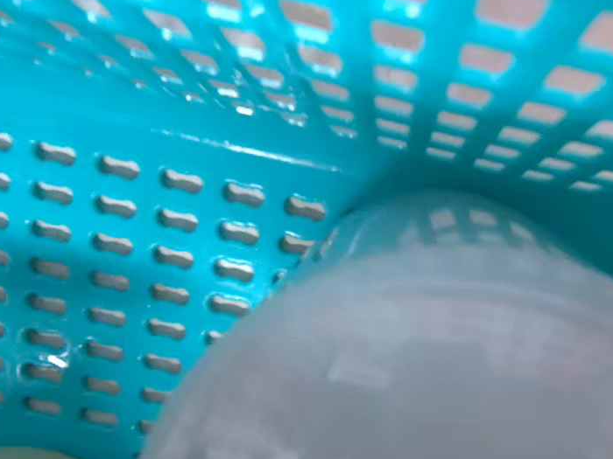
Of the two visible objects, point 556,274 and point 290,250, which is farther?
point 290,250

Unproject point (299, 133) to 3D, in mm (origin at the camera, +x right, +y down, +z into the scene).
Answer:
(0, -21, 145)

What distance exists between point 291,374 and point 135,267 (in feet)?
0.348

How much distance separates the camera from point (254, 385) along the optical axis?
0.203 ft

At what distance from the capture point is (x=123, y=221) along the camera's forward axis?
157 mm

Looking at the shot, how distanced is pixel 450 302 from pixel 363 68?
44 mm

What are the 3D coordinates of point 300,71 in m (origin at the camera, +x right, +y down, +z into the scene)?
(0.000, -0.023, 0.100)

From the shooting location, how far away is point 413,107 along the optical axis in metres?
0.101

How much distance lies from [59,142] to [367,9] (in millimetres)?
109

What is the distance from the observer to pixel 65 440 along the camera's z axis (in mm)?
168

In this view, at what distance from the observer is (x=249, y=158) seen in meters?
0.149

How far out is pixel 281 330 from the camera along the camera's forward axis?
0.061 meters

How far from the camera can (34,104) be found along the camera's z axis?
15.6cm

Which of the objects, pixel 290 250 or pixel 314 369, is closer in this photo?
pixel 314 369

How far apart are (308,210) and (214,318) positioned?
0.036m

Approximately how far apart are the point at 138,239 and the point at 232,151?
32 mm

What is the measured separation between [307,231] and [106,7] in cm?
6.9

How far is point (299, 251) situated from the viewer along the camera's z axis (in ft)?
0.497

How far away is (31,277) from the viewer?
163mm

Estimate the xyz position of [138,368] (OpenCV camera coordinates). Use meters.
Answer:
(-0.043, 0.035, 0.162)
